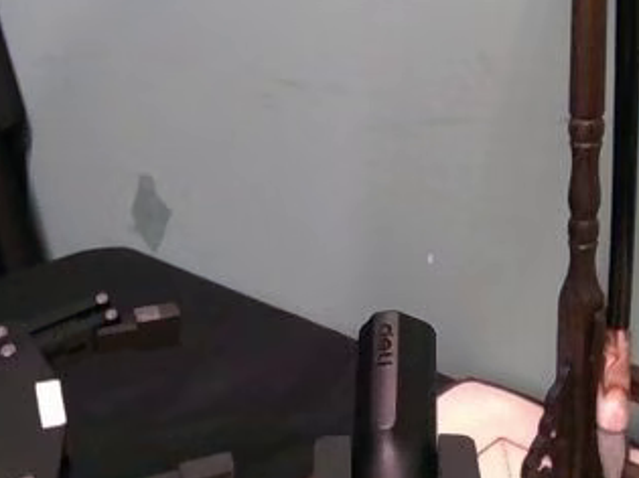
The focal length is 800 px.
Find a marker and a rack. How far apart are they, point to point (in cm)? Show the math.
Marker: at (394, 470), depth ≈ 15.6 cm
Rack: at (589, 167), depth ≈ 29.6 cm
Difference across the image ≈ 10.4 cm
Depth difference = 29.6 - 15.6 = 14.0 cm
Total distance = √(difference across the image² + depth difference²) = √(10.4² + 14.0²) = 17.4 cm
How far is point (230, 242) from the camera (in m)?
0.68
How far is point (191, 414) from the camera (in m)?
0.51
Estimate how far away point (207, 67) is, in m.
0.63
